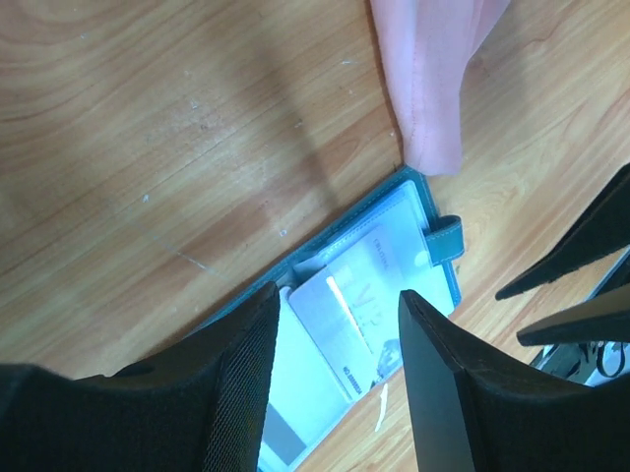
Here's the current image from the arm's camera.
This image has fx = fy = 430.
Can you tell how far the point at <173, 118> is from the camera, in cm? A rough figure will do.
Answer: 15 cm
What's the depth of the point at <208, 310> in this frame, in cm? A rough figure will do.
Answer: 17 cm
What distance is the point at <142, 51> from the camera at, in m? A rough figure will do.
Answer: 0.14 m
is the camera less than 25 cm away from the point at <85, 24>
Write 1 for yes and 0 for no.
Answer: 1
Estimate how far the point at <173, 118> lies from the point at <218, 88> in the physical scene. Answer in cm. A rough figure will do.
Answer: 2 cm
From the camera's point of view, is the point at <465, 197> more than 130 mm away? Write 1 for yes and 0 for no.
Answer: 1
